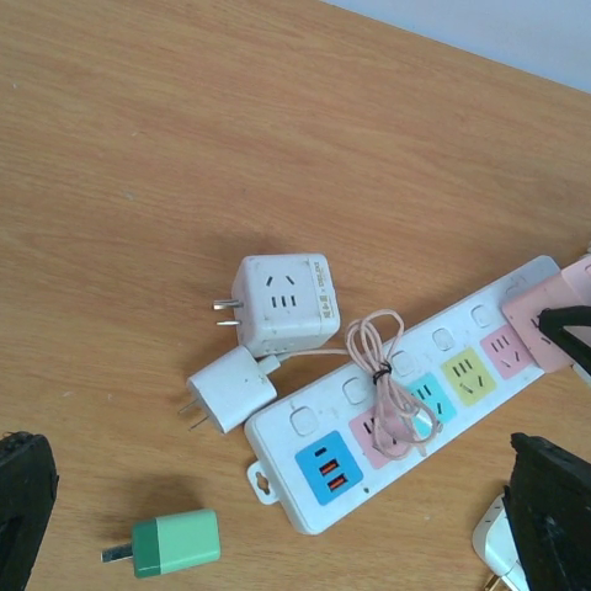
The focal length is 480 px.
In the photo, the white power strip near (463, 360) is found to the right of the gripper.
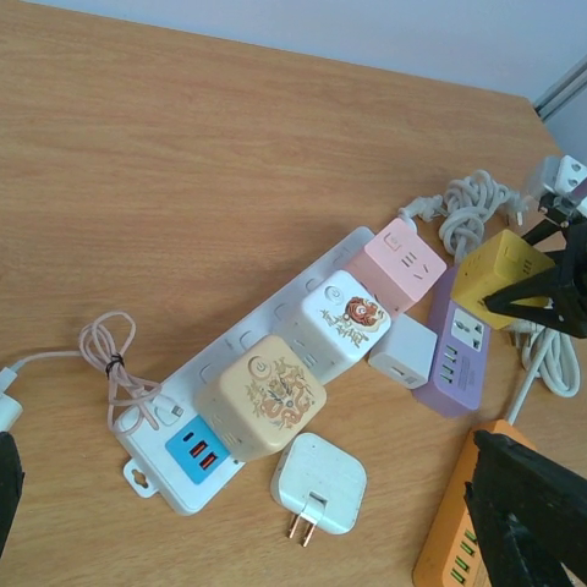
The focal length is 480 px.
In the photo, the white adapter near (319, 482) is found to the right of the gripper.
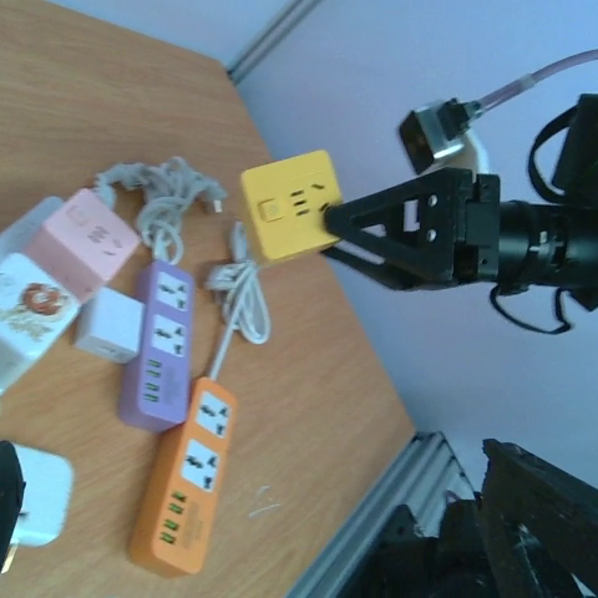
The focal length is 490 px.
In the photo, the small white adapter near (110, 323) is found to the left of the gripper.
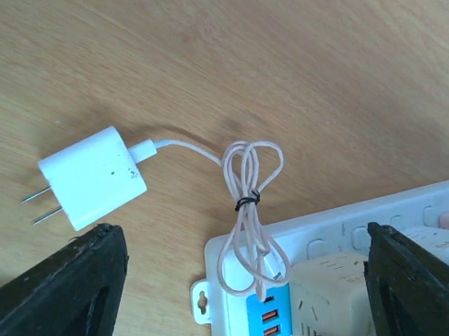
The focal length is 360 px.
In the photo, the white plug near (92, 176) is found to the left of the gripper.
